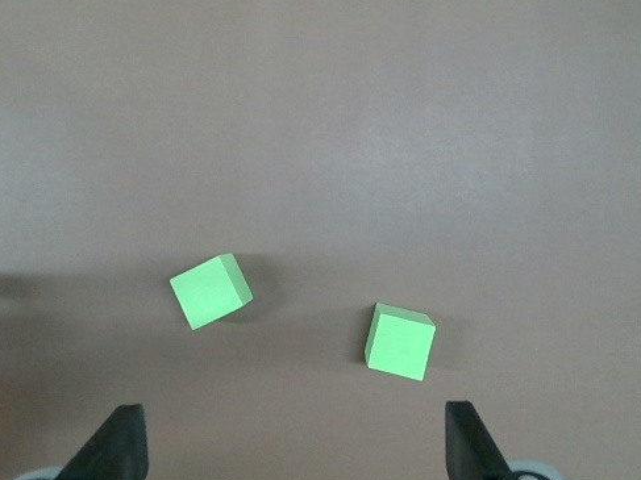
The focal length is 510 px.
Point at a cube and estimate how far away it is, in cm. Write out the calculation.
Location: (212, 288)
Endpoints: (180, 306), (242, 275)
Span in pixels = √((242 - 180)² + (306 - 275)²) = 69 px
True span ≈ 7.4 cm
Distance = focal length · true span / span in pixels = 510 · 7.4 / 69 = 54.7 cm
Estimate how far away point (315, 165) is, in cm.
58.3
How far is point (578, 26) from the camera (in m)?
0.571
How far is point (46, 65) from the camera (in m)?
0.584
